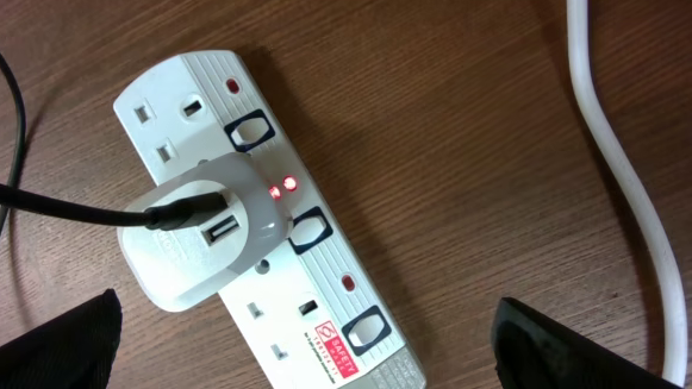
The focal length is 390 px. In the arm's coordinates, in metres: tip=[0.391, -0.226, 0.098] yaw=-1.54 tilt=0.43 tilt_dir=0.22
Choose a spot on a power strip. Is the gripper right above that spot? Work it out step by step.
Power strip: at (325, 339)
Where the gripper would land: (323, 248)
Gap right in the image ≈ 0.002 m
Gap up in the image ≈ -0.041 m
Image right, in the arm's axes = (cos(yaw), sin(yaw)) = (cos(-1.54), sin(-1.54)) = (0.031, -1.000)
Image up, in the arm's axes = (-sin(yaw), cos(yaw)) = (1.000, 0.031)
Move = gap right × image right + gap up × image up = 0.002 × (0.031, -1.000) + (-0.041) × (1.000, 0.031) = (-0.041, -0.003) m
New position = tip + move = (0.391, -0.226) + (-0.041, -0.003) = (0.350, -0.229) m
Distance to move = √((-0.041)² + (-0.003)²) = 0.041 m
Lined up (within 0.02 m)? 0.041 ≥ 0.02, so no
